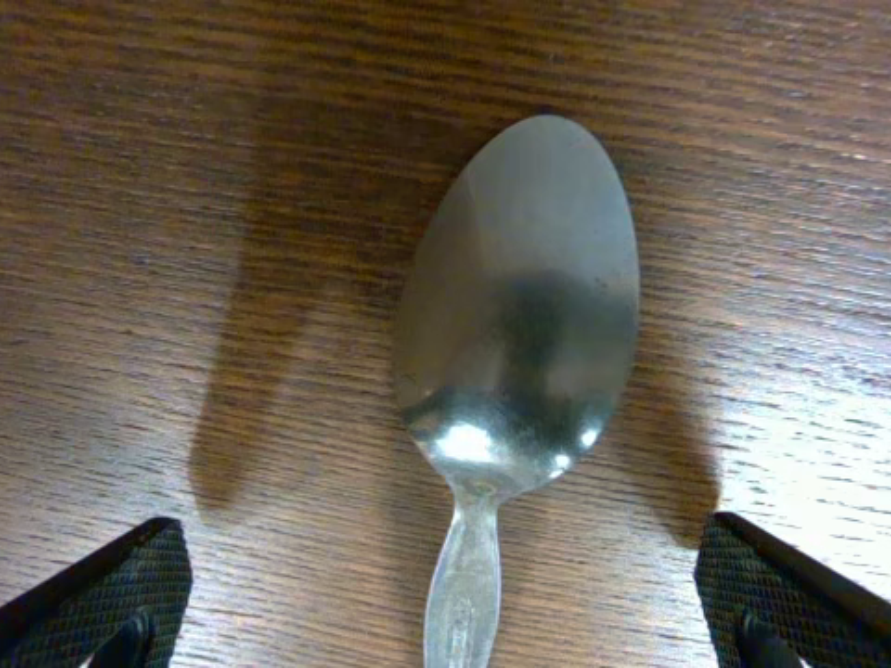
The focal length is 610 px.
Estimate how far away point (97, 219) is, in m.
0.078
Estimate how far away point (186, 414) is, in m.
0.092
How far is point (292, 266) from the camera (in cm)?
8.0
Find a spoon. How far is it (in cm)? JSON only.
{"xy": [516, 321], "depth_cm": 6.7}
